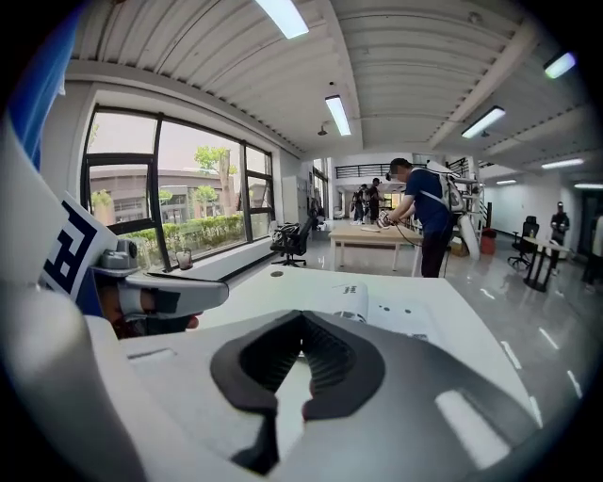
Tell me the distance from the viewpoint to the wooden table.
1.33 m
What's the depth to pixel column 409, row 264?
2.26 m
